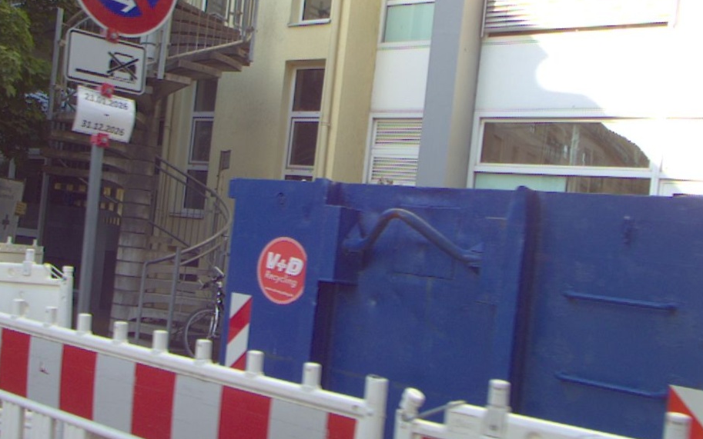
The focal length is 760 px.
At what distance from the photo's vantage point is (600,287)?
3074 mm

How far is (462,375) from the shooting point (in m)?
3.34

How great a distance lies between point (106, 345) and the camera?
30.4ft

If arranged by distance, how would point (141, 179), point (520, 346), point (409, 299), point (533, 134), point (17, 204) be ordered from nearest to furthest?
1. point (520, 346)
2. point (409, 299)
3. point (141, 179)
4. point (17, 204)
5. point (533, 134)

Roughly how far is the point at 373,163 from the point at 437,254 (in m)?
8.09

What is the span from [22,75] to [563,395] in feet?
23.8

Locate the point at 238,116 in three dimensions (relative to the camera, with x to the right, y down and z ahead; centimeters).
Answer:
(-173, -150, 1149)

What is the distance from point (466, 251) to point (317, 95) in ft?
33.0

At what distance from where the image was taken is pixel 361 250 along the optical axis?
352 centimetres

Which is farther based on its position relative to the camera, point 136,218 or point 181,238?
point 181,238

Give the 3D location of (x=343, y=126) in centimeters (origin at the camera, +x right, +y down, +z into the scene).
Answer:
(-13, -126, 1084)

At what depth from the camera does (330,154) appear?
1070cm

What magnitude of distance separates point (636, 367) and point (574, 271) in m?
0.42

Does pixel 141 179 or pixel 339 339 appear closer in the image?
pixel 339 339

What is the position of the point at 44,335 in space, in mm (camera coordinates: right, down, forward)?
(-1590, 576, 3763)

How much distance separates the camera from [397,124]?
11397 millimetres

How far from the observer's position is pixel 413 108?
36.8 ft

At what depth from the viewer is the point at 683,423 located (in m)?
2.80

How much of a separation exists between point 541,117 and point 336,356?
24.2 feet

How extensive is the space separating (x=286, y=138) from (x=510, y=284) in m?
8.57

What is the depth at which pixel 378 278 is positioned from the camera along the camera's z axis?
363 cm

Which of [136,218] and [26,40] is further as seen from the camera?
[136,218]

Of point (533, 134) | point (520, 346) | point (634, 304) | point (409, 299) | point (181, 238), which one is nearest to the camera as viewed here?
point (634, 304)
